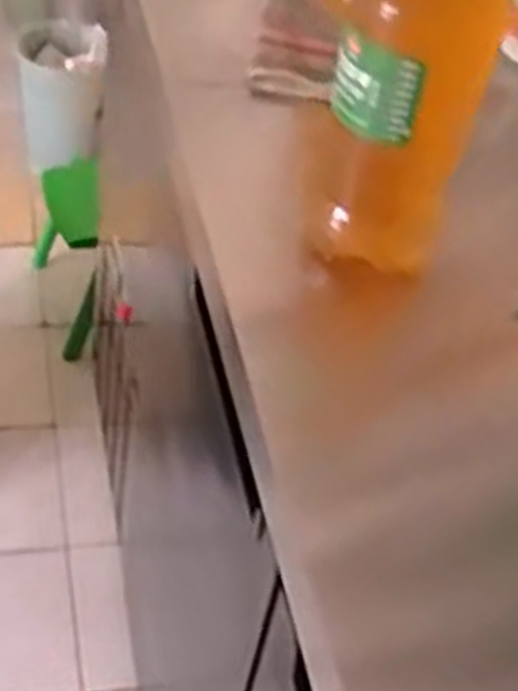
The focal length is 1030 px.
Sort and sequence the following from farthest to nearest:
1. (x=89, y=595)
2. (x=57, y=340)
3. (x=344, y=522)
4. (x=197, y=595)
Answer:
(x=57, y=340)
(x=89, y=595)
(x=197, y=595)
(x=344, y=522)

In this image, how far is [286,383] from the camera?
53.16 inches

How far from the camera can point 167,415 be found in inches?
74.05

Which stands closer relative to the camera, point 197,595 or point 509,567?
point 509,567

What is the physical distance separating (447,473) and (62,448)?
104.1 cm

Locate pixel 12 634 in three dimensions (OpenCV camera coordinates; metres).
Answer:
(-0.445, 0.523, 1.817)

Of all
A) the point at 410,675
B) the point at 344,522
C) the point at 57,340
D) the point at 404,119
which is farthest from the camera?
the point at 57,340

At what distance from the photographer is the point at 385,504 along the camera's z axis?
1.317m

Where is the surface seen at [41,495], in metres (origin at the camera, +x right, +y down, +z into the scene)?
(-0.433, 0.300, 2.022)

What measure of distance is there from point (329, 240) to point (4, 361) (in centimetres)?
157.5

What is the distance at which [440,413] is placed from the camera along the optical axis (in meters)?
1.406

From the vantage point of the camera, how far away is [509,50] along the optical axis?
4.103 ft

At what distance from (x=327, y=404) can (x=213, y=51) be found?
511 mm

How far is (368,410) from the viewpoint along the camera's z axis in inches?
54.40

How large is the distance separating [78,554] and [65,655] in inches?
7.90

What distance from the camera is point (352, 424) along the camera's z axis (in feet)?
4.477

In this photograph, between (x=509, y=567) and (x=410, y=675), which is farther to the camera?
(x=509, y=567)

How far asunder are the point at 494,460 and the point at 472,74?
0.693 metres

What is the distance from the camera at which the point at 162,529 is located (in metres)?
1.728

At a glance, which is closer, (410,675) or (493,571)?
(410,675)

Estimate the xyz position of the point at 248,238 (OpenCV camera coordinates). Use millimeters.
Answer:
(-14, -140, 1386)

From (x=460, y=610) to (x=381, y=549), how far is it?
119mm

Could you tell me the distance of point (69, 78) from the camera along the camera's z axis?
9.158 ft
